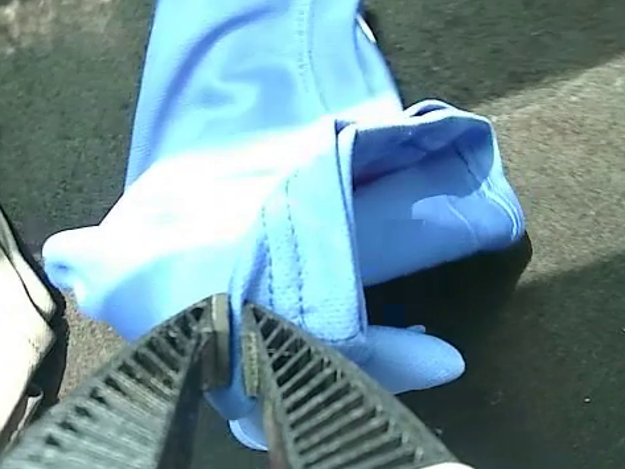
Give me the range from the camera to point (324, 297). A rough figure will do.
155 mm
How much distance separates the camera from point (31, 179)? A rough figure will do.
292 mm
is point (323, 284) more distant from the lens than point (607, 152)
(yes/no)
no
